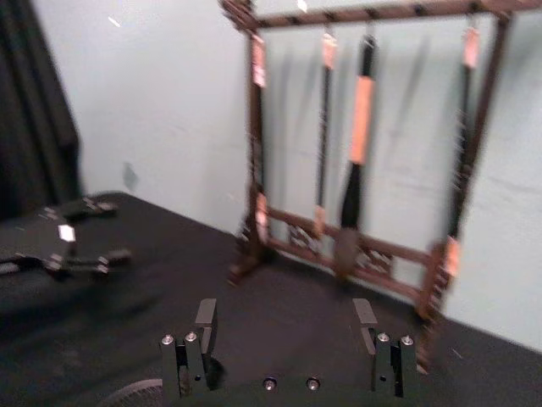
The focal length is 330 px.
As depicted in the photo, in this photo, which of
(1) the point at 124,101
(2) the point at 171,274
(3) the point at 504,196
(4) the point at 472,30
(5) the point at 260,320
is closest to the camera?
(4) the point at 472,30

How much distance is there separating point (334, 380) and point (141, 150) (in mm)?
601

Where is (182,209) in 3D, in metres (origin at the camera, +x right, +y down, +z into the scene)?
(-0.181, 0.013, 0.698)

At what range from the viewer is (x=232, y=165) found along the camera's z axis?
1.865ft

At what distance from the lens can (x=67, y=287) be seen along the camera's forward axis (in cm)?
47.6

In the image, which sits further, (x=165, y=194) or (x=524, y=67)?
(x=165, y=194)

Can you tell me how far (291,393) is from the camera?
0.099 m

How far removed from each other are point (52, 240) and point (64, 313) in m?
0.149

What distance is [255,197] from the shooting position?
0.445 m

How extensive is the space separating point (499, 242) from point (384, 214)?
12.3 cm

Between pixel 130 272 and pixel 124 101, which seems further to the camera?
pixel 124 101

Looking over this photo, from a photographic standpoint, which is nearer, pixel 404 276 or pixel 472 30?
pixel 472 30

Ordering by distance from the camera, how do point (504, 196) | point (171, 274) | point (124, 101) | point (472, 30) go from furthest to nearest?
1. point (124, 101)
2. point (171, 274)
3. point (504, 196)
4. point (472, 30)

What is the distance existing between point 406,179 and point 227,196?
0.316m

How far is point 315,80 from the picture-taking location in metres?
0.421

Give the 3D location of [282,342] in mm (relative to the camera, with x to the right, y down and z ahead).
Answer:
(15, 158, 377)

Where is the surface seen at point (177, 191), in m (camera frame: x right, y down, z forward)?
(-0.189, -0.026, 0.691)

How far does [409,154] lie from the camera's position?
0.377 m

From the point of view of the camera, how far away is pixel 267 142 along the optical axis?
1.637 ft

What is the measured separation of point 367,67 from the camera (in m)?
0.306

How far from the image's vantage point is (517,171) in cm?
31.7

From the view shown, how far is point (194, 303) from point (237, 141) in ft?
0.853

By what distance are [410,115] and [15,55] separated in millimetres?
897
